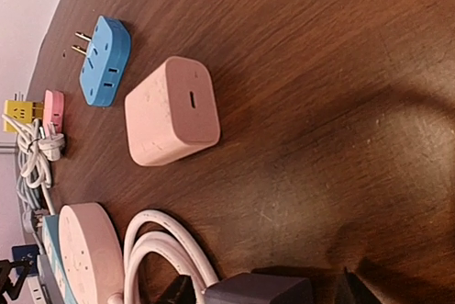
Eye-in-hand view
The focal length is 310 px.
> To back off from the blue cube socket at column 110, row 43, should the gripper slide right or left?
right
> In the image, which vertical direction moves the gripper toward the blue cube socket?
up
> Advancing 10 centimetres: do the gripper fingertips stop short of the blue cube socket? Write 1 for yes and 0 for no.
1
